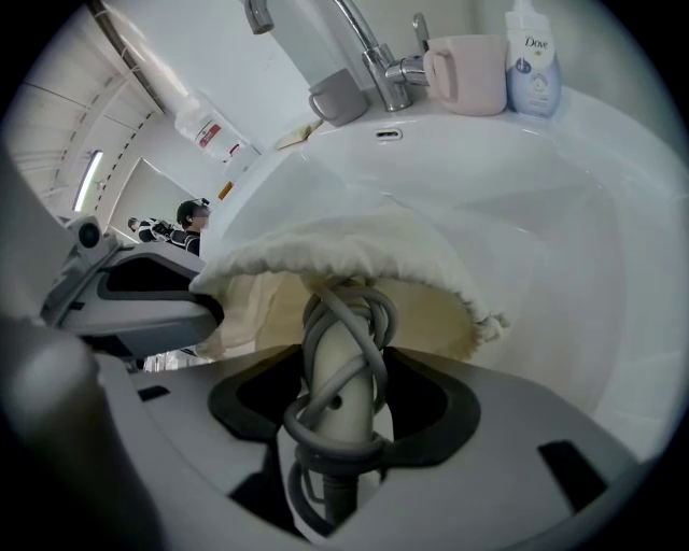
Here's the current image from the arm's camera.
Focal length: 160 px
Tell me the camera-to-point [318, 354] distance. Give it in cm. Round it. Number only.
8

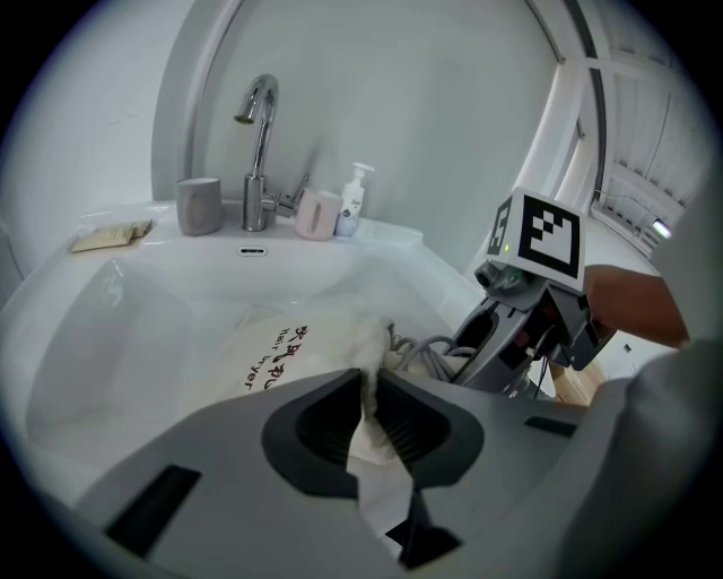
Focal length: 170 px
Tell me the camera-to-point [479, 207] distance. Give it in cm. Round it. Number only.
82

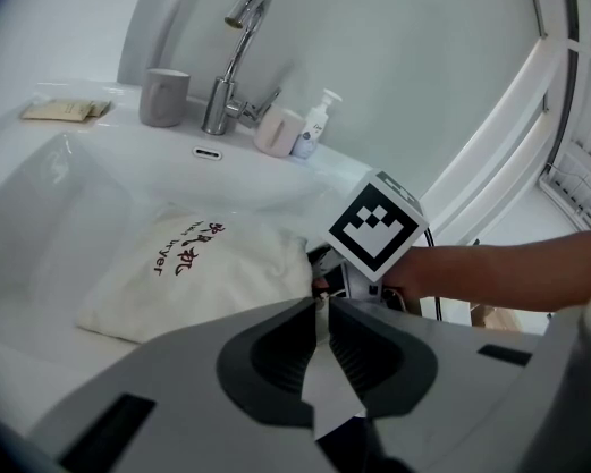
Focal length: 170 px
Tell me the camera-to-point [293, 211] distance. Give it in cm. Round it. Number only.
43

